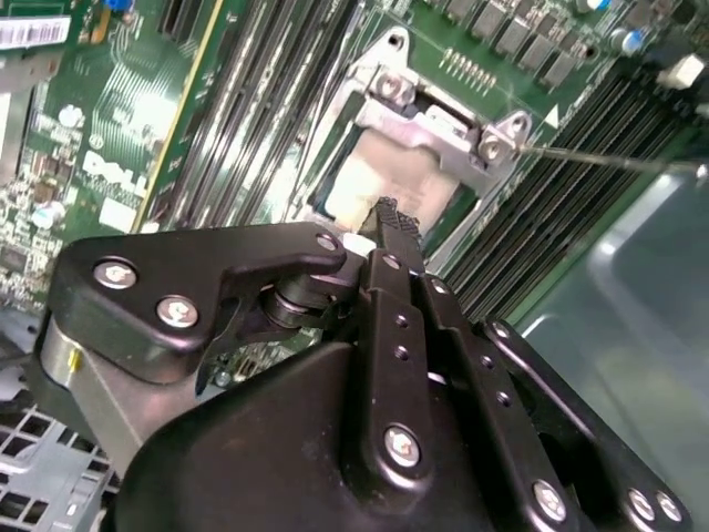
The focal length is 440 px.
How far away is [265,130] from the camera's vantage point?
0.544 ft

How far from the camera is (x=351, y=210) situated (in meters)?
0.18

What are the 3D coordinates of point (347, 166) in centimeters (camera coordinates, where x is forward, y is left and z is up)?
(16.8, 0.2, 3.7)

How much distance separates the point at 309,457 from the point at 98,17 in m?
0.15

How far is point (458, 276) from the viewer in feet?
0.66

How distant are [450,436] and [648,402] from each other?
0.338 ft

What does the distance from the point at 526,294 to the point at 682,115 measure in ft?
0.30

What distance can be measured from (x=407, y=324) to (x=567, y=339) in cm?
12.2

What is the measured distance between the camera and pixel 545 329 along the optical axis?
7.84 inches

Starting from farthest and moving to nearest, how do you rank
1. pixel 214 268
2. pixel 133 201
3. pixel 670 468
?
pixel 133 201, pixel 670 468, pixel 214 268

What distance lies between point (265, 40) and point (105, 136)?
2.91 inches

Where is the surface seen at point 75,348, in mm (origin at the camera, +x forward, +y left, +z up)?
(70, 44, -14)

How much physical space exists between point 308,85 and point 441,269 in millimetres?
96

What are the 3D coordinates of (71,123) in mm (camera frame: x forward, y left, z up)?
(166, 107, 53)

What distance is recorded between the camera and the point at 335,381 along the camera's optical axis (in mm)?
78

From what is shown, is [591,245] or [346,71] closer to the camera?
[346,71]

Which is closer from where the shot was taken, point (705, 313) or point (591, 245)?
point (705, 313)

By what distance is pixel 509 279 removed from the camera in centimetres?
20.0

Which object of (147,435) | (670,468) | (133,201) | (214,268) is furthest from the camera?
(133,201)

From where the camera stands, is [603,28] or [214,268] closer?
[214,268]

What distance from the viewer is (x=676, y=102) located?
151 mm

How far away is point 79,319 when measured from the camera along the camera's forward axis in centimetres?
6.6

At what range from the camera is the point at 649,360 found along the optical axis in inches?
5.86
